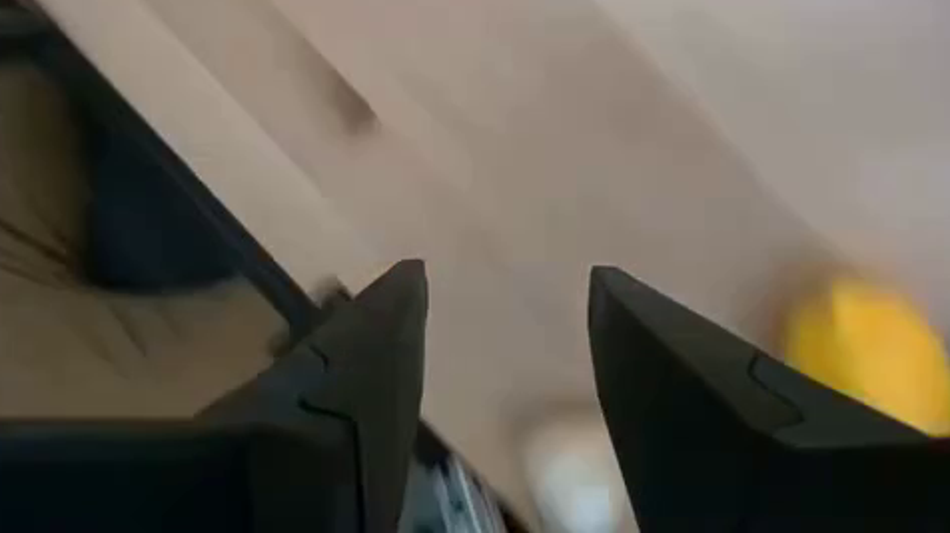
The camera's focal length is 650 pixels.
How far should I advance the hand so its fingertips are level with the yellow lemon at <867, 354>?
7.4cm
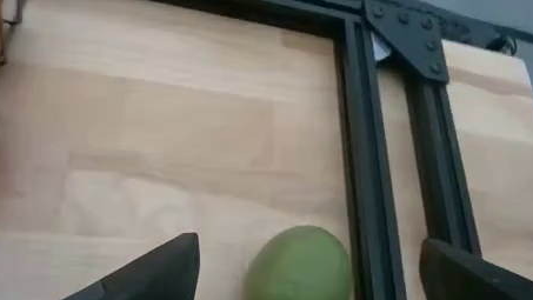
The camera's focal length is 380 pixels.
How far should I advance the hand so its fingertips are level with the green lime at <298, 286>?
4.1cm
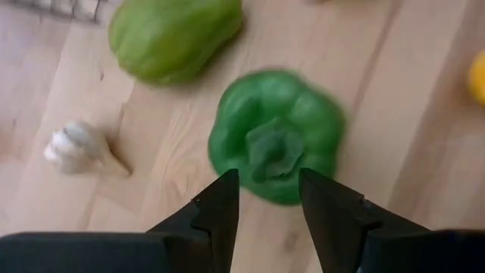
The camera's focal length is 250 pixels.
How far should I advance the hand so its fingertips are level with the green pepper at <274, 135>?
1.8cm
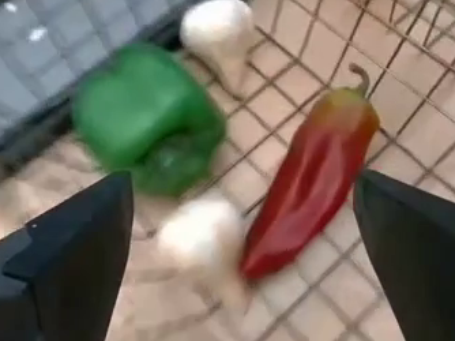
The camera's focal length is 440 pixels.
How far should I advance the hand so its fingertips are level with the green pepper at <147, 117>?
11.5cm
